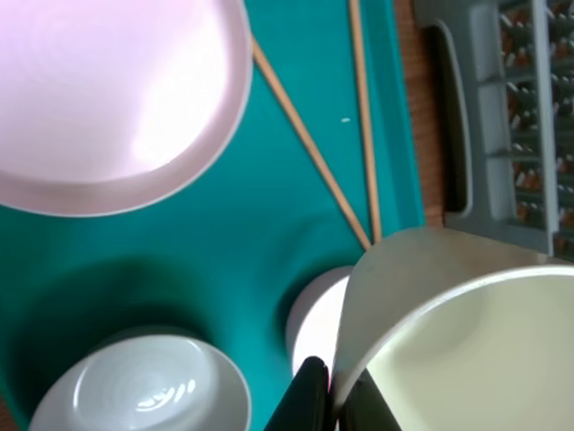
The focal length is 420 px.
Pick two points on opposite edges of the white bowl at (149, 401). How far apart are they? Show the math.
Actual size ≈ 11.0 cm
Edges: (45, 396), (249, 396)
Size in pixels = 249 − 45 = 204 px
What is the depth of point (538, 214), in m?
0.292
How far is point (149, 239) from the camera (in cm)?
26.4
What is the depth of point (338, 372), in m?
0.083
